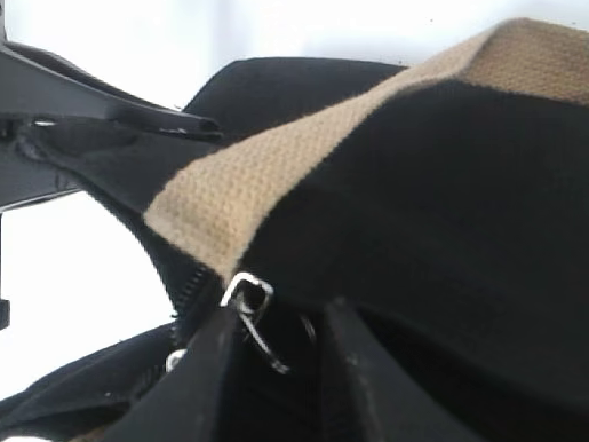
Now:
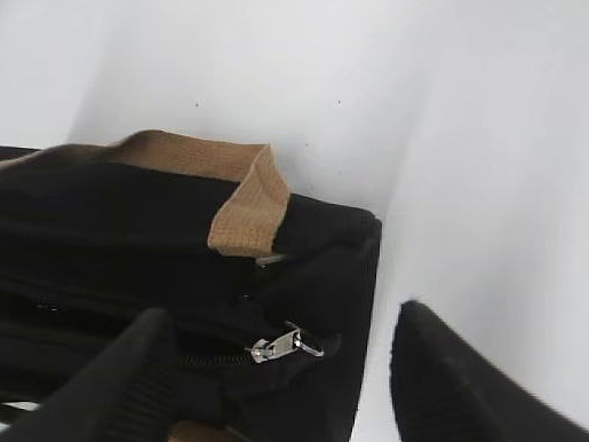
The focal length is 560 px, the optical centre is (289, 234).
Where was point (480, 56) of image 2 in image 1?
out of view
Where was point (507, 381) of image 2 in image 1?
on the gripper
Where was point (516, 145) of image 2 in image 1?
out of view
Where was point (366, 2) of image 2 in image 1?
out of view
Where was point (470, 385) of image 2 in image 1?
on the gripper
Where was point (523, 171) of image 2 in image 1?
out of view
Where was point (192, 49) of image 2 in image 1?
out of view
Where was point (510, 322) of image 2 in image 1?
out of view
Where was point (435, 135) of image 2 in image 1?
out of view
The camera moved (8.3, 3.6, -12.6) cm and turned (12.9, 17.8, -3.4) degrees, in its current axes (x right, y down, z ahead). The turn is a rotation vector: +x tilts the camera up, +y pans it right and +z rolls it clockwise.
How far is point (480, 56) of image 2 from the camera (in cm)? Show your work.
Same point in image 1: out of view, so can't triangulate
Depth by eye ≈ 38.3 cm
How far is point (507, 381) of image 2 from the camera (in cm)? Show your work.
Same point in image 1: it moves with the camera, so can't triangulate
Depth by eye ≈ 8.8 cm
